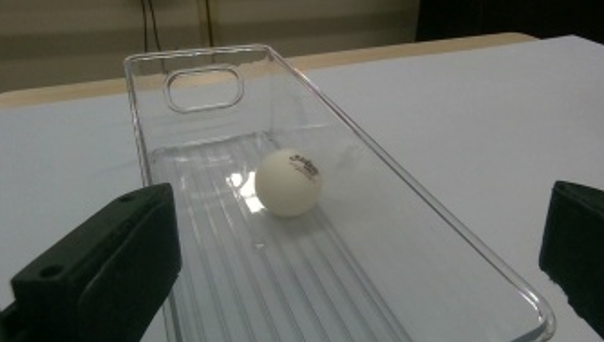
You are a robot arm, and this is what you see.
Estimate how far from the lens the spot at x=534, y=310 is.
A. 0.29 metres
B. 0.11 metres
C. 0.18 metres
B.
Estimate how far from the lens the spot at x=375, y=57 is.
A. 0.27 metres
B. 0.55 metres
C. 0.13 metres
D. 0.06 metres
B.
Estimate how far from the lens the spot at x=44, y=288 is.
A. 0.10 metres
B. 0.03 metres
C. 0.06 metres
C.
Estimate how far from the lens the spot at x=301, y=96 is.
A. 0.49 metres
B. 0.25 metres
B.
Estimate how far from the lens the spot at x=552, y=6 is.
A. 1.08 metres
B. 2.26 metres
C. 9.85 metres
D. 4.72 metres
A.
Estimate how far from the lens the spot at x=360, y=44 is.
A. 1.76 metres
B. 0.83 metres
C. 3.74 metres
A.
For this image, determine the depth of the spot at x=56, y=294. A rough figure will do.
0.06 metres
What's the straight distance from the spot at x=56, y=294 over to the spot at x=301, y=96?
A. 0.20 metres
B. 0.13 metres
A.
